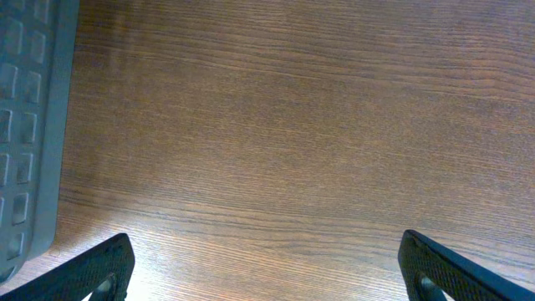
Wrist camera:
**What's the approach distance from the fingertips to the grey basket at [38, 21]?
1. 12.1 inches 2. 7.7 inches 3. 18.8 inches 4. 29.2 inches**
2

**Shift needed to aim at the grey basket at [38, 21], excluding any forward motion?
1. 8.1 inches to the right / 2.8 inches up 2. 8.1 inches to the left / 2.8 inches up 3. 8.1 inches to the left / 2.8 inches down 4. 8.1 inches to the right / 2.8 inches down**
2

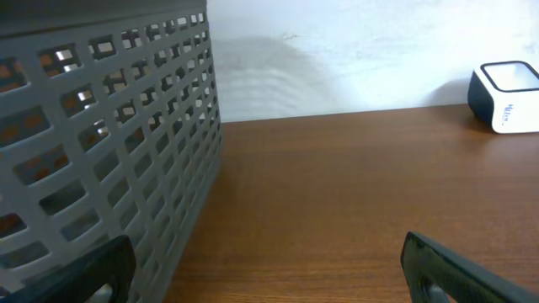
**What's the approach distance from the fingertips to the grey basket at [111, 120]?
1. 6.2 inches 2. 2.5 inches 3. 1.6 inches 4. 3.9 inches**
4

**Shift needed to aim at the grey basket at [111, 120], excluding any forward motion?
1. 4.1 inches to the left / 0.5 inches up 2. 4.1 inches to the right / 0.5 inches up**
1

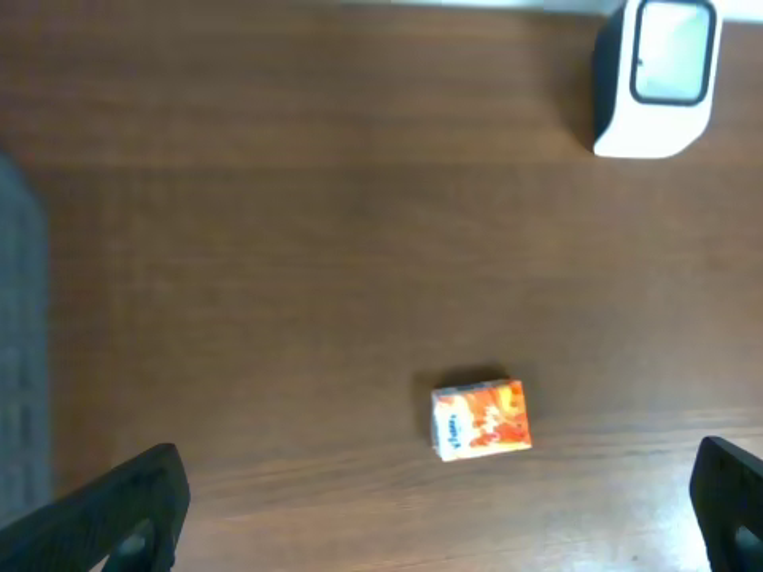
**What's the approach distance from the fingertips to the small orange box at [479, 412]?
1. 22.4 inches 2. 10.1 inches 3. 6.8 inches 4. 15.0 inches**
2

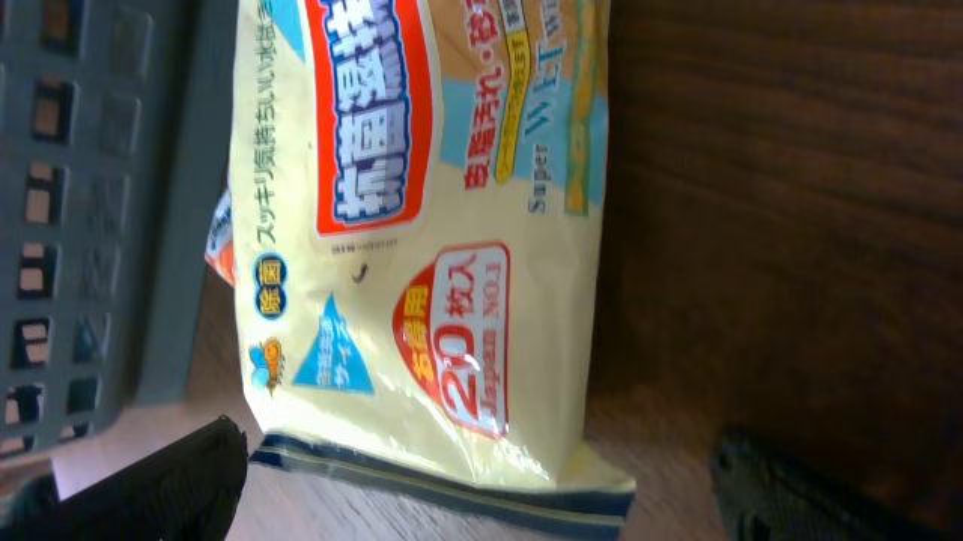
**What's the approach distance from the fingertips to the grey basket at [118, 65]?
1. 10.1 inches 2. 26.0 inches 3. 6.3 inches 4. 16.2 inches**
3

